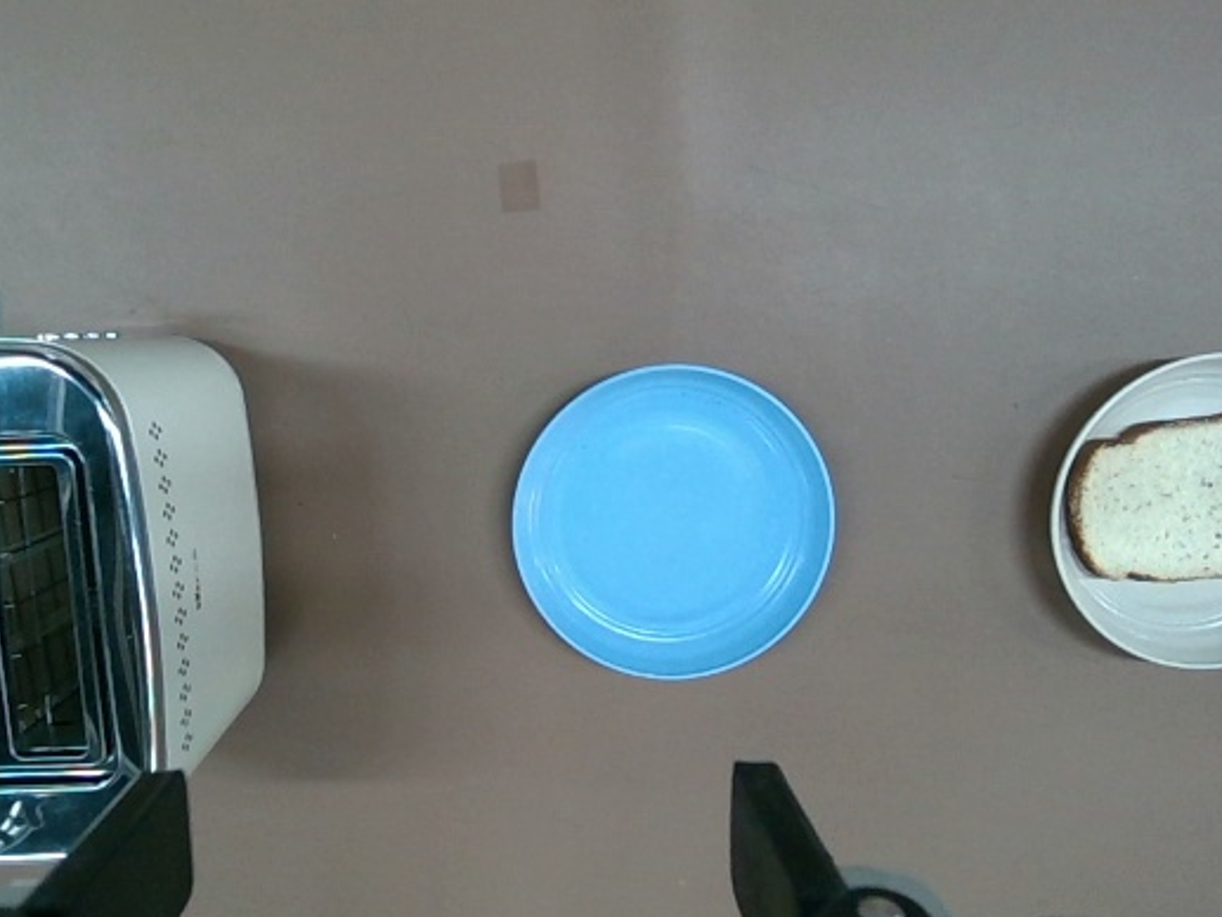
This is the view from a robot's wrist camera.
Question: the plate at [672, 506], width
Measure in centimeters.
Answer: Approx. 19.7 centimeters

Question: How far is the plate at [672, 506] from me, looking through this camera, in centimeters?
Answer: Approx. 57.9 centimeters

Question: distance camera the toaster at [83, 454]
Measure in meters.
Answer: Approx. 0.404 meters

